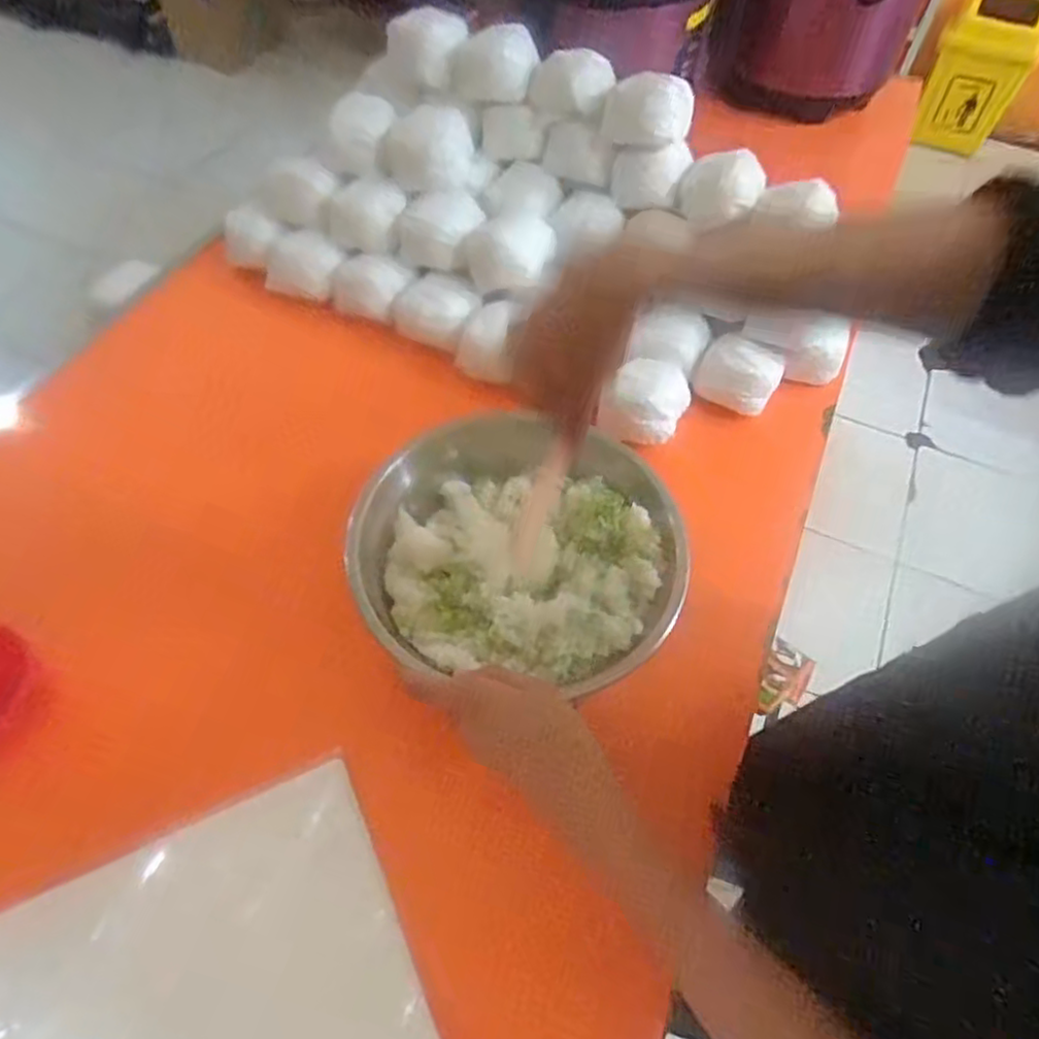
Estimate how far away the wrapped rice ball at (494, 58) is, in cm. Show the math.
Opposite edges: (451, 60), (539, 60)
Actual size: about 8.4 cm
Size in pixels = 539 - 451 = 88 px
Focal length: about 700 px
Depth = focal length * actual size / size in pixels = 700 * 8.4 / 88 = 66.8 cm
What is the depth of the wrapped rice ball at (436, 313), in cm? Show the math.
Opposite edges: (452, 276), (414, 341)
Actual size: about 7.2 cm
Size in pixels = sqrt((452 - 414)^2 + (341 - 276)^2) = 75 px
Depth = focal length * actual size / size in pixels = 700 * 7.2 / 75 = 67.2 cm
